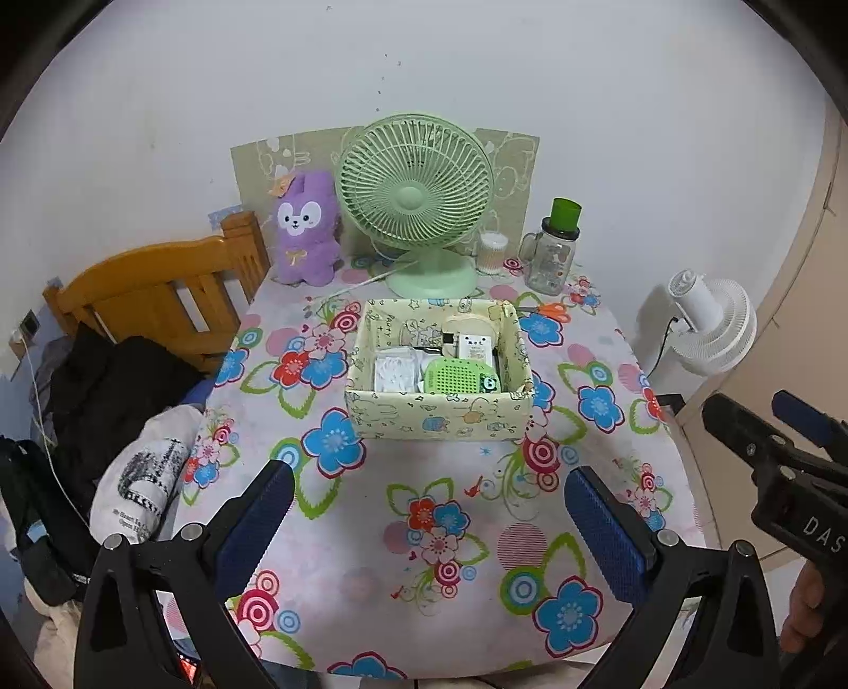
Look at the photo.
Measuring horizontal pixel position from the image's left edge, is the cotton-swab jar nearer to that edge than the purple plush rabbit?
No.

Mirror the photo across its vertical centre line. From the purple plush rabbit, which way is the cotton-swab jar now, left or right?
Left.

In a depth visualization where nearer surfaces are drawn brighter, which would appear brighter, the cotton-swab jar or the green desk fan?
The green desk fan.

